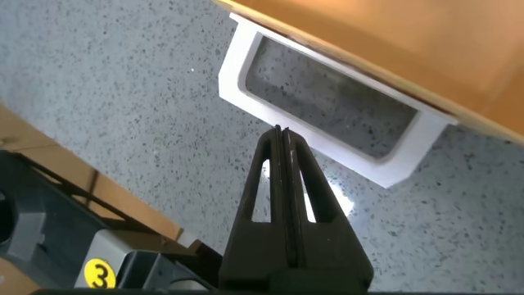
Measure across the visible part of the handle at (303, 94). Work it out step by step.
Physical size: about 14.5 cm
Edges: (225, 56), (424, 155)
Size in the image = sqrt((424 - 225)^2 + (155 - 56)^2) = 222 px
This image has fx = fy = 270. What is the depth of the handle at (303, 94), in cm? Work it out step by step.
Distance = focal length * physical size / size in the image = 270 * 14.5 / 222 = 17.6 cm
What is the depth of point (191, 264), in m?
0.35
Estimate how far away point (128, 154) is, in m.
0.28
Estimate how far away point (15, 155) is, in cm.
37.5
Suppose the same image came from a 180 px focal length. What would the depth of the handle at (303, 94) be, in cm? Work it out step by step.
Distance = focal length * physical size / size in the image = 180 * 14.5 / 222 = 11.8 cm
